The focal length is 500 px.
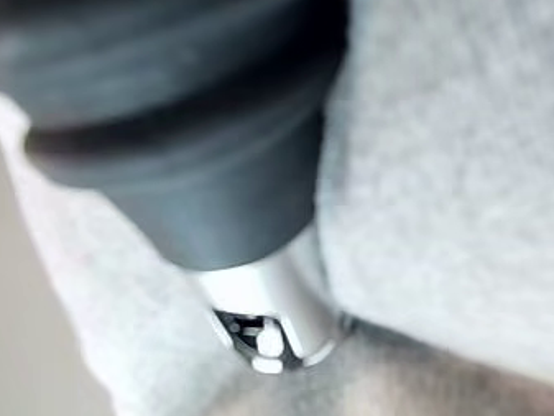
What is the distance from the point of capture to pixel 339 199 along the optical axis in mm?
78

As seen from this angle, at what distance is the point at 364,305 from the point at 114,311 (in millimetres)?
52

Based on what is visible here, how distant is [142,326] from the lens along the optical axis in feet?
0.342

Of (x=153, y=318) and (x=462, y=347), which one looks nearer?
(x=462, y=347)

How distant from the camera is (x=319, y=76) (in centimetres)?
6.8

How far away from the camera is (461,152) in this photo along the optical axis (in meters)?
0.061

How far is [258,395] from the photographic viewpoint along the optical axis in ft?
0.336

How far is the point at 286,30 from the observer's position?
0.210 ft

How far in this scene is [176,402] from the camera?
0.109 meters

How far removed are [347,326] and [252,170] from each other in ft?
0.134

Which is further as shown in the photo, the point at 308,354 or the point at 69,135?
the point at 308,354

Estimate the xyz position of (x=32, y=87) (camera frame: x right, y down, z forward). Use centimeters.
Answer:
(-2.9, -1.4, 6.2)

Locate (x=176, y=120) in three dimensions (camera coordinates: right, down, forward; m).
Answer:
(-0.012, -0.011, 0.063)

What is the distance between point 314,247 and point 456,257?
25 millimetres

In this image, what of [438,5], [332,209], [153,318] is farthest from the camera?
[153,318]

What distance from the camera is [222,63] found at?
0.061 m

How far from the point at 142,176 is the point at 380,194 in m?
0.033

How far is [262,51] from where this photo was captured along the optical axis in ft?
0.207

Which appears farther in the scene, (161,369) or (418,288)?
(161,369)

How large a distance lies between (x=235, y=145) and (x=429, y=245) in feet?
0.101

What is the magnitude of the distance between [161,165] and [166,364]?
5.7cm

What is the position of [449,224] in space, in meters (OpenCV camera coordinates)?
(0.024, 0.002, 0.066)

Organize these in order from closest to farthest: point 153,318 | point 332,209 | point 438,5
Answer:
1. point 438,5
2. point 332,209
3. point 153,318
